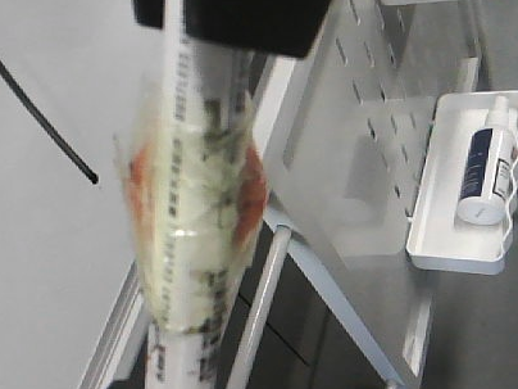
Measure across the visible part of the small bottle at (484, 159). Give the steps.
Actual size ≈ 3.7 cm
Edges: (469, 156), (510, 164)
Size in the image = √((510 − 469)² + (164 − 156)²) = 42 px
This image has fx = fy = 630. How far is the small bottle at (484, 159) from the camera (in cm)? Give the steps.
Depth = focal length × actual size / size in the image = 630 × 3.7 / 42 = 55.5 cm
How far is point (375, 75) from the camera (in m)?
0.489
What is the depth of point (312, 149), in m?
0.393
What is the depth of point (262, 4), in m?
0.095
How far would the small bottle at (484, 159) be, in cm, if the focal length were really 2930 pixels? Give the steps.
Depth = focal length × actual size / size in the image = 2930 × 3.7 / 42 = 258.1 cm
